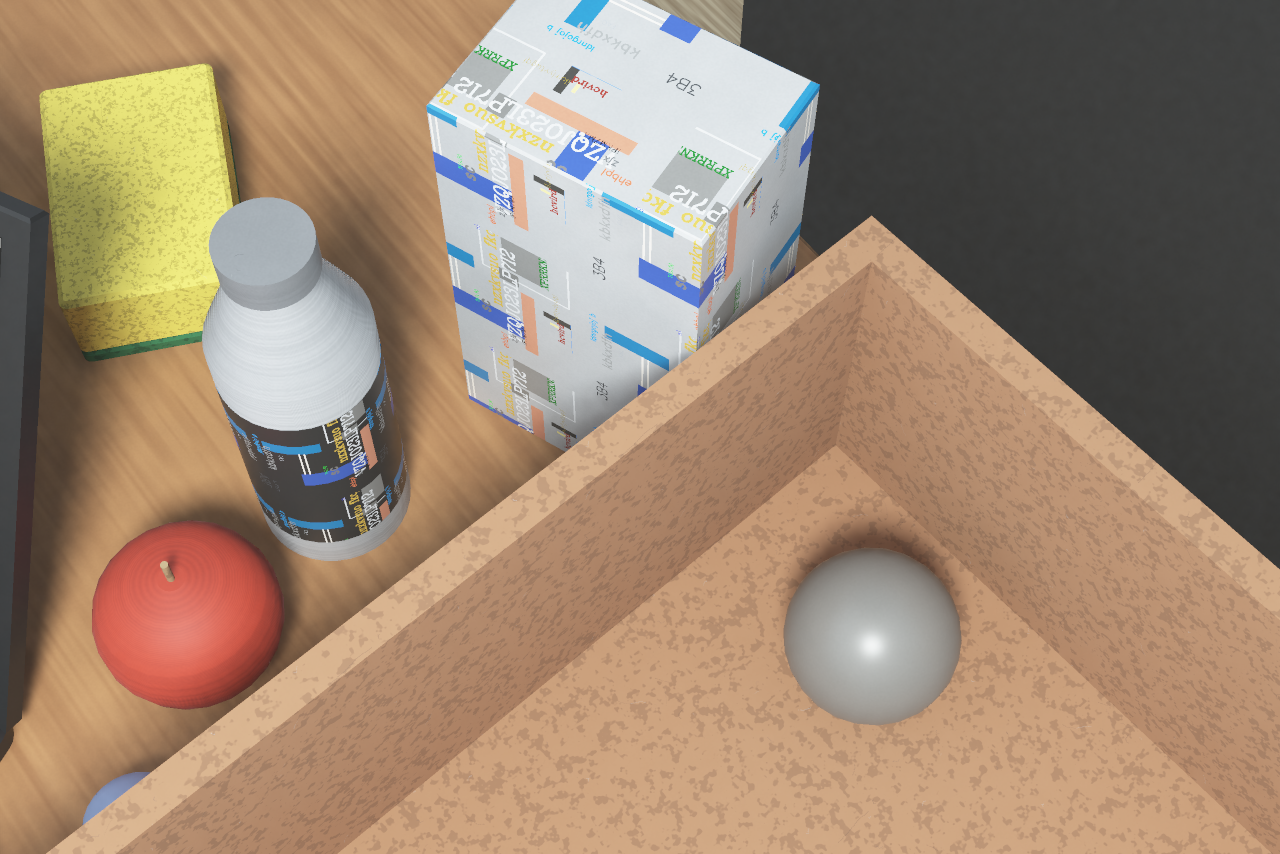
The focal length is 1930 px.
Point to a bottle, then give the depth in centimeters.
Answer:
(303, 384), 56.6 centimeters

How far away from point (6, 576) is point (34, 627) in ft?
0.230

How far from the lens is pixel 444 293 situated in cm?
71.8

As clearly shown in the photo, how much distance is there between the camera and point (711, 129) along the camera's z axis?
1.784 feet

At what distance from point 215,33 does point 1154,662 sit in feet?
1.453

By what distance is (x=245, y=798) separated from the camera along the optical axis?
20.79 inches

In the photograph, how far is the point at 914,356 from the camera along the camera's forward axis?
59.8 centimetres

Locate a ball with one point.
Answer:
[872,636]

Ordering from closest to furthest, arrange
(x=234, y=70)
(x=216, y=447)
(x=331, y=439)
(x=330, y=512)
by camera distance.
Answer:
(x=331, y=439), (x=330, y=512), (x=216, y=447), (x=234, y=70)

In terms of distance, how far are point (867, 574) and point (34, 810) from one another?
0.914ft

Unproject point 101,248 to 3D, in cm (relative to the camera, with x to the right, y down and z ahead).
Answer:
(-19.0, -6.3, 68.1)

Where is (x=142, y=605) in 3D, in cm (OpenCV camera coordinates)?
(-15.4, 5.5, 59.7)

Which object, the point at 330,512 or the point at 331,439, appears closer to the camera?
the point at 331,439

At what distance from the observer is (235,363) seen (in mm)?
564

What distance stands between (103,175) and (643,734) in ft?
0.922

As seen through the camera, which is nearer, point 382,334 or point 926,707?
point 926,707

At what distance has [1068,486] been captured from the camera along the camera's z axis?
0.572m

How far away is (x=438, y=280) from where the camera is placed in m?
0.721

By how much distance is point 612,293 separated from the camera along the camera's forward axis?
1.885 feet
